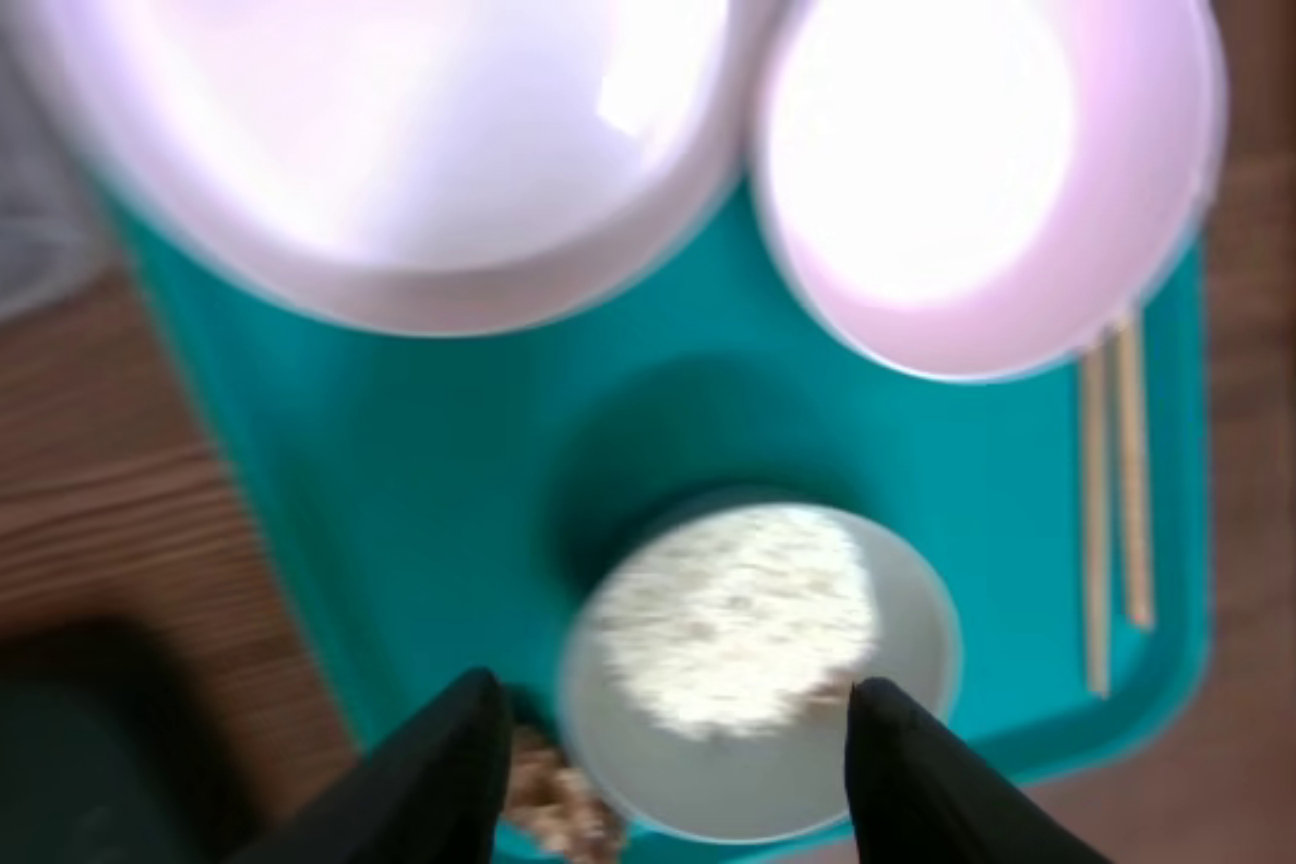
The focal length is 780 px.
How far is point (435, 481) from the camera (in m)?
0.25
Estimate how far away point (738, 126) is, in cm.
21.7
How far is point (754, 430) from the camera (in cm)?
25.9
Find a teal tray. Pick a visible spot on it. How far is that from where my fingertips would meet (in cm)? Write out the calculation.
Where the fingertips would meet: at (673, 711), depth ≈ 9.5 cm
Teal tray: at (457, 466), depth ≈ 25.3 cm
Ahead = object depth - fingertip depth = 25.3 - 9.5 = 15.8 cm
Right of the fingertips ≈ -7.2 cm
Down from the fingertips ≈ -2.3 cm
Total distance = sqrt(ahead^2 + right^2 + down^2) = sqrt(15.8^2 + (-7.2)^2 + (-2.3)^2) = 17.5 cm
